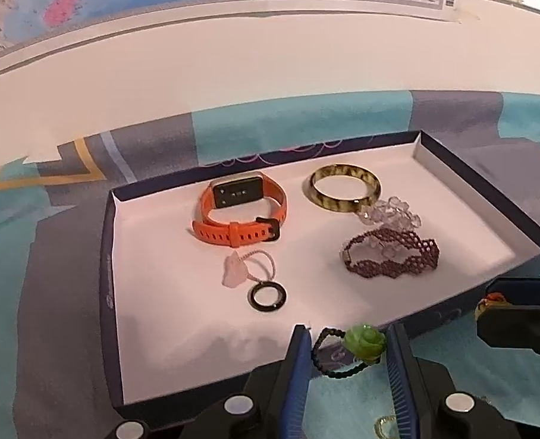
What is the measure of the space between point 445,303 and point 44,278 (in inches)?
11.08

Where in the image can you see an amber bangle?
(344, 188)

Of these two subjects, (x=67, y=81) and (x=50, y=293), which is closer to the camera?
(x=50, y=293)

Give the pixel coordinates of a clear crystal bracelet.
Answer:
(395, 213)

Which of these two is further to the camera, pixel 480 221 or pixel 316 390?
pixel 480 221

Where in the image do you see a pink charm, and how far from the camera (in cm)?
[234, 272], 23.4 cm

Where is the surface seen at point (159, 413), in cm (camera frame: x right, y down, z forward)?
(-5.8, 9.0, 15.3)

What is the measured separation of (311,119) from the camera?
1.247 feet

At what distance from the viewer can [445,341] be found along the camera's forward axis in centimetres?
19.0

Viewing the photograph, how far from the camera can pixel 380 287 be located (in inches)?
8.90

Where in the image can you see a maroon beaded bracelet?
[392,258]

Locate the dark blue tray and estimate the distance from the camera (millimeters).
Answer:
[109, 310], 193 millimeters

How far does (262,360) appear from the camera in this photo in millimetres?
191

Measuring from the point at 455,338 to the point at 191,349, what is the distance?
0.516 ft

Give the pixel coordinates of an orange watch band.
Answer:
(240, 209)

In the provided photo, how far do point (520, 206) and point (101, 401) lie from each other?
37.1cm

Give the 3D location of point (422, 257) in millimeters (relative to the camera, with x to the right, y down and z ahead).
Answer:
(105, 26, 235)

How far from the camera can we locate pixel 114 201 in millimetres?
281

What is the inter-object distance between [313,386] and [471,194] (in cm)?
21.9

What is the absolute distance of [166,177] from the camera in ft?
0.957

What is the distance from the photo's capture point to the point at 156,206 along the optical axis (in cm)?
29.5

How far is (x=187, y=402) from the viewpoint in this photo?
0.503 ft

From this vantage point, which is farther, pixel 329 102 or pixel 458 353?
pixel 329 102
